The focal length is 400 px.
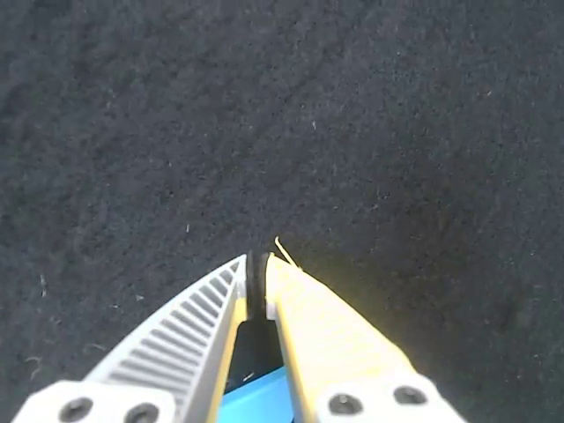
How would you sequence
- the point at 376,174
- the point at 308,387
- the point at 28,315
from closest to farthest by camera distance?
the point at 308,387
the point at 28,315
the point at 376,174

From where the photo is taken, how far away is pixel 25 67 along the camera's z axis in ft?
0.409

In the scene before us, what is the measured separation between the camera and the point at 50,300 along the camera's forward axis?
12.6cm

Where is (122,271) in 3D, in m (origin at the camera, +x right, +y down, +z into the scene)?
(-0.049, 0.021, 0.130)

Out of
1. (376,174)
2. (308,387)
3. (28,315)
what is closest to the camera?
(308,387)

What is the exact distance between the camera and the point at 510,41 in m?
0.160

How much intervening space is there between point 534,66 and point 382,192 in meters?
0.084

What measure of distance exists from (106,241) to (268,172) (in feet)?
0.191

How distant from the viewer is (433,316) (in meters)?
0.153

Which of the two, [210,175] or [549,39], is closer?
[210,175]

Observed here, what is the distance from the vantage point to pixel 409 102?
15.1 centimetres

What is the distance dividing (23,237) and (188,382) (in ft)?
0.264

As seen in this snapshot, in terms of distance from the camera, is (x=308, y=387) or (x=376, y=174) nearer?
(x=308, y=387)

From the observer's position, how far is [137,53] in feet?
0.431

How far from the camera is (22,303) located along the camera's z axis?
125mm

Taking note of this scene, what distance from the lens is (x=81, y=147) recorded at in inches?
5.05

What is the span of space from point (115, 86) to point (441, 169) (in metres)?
0.120

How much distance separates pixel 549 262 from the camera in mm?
164

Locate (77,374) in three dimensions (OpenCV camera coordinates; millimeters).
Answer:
(-62, 53, 127)

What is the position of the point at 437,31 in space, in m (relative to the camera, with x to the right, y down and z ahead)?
(0.063, -0.067, 0.154)

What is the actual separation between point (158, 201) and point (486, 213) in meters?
0.124

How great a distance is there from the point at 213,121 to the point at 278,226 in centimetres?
4.3

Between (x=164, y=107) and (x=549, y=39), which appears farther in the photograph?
(x=549, y=39)
